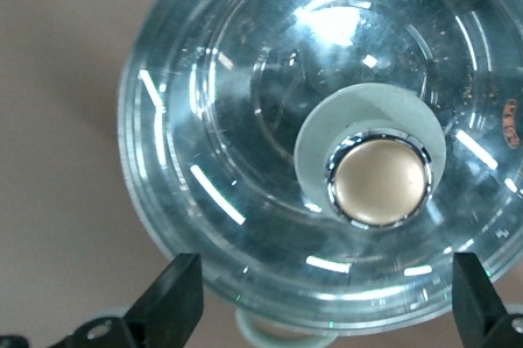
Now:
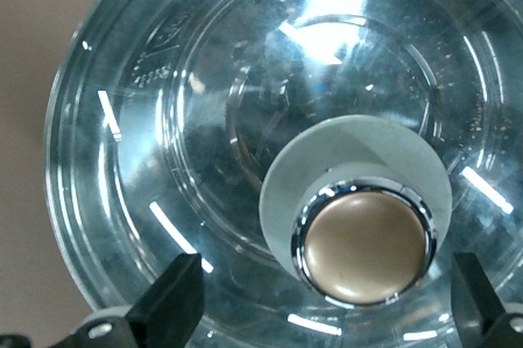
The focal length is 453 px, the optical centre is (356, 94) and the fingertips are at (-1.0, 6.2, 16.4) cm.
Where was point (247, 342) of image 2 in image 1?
[276, 275]
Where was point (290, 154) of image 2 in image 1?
[318, 115]
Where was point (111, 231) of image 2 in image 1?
[167, 184]
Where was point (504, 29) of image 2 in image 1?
[489, 9]
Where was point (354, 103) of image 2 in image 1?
[362, 75]
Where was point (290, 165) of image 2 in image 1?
[318, 124]
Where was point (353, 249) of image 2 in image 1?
[370, 184]
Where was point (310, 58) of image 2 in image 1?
[321, 38]
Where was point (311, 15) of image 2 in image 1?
[322, 1]
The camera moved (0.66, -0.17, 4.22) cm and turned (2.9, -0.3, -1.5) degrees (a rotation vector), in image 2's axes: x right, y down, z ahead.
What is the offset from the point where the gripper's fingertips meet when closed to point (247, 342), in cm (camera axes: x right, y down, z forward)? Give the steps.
Same point in image 1: (276, 275)
Lens distortion: small
Corrected for the turn = (276, 275) rotated by (-2.9, 0.3, 1.5) degrees = (272, 300)
Parallax in y = 300 - 342 = -42 px
Pixels from centre = 300 - 94 = 206 px
Depth = (focal length * move down - pixels from centre * move ahead) / parallax = (453 * (-0.17) - 206 * 4.22) / (-42) = (-77.01 - 869.32) / (-42) = -946.33 / (-42) = 22.5 cm
Right of the camera ≈ -5.5 cm
Down from the camera ≈ 12.5 cm
From the fingertips = (right, down, depth) - fingertips = (-5.5, 12.5, 22.5) - (-1.0, 6.2, 16.4) = (-4.5, 6.3, 6.1) cm
Is that point where the fingertips would close? no
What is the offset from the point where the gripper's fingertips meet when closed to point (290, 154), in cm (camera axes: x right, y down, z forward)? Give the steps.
Same point in image 1: (318, 115)
Lens distortion: small
Corrected for the turn = (318, 115) rotated by (-2.9, 0.3, 1.5) degrees = (319, 137)
Parallax in x = 319 - 290 = 29 px
Pixels from centre = 319 - 356 = -37 px
Depth = (focal length * move right - pixels from centre * move ahead) / parallax = (453 * 0.66 - (-37) * 4.22) / 29 = (298.98 - (-156.14)) / 29 = 455.12 / 29 = 15.7 cm
Right of the camera = (x - centre x) * depth / focal length = (290 - 356) * 15.7 / 453 = -2.3 cm
Down from the camera = (y - centre y) * depth / focal length = (154 - 94) * 15.7 / 453 = 2.1 cm
From the fingertips = (right, down, depth) - fingertips = (-2.3, 2.1, 15.7) - (-1.0, 6.2, 16.4) = (-1.3, -4.1, -0.7) cm
Is that point where the fingertips would close? no
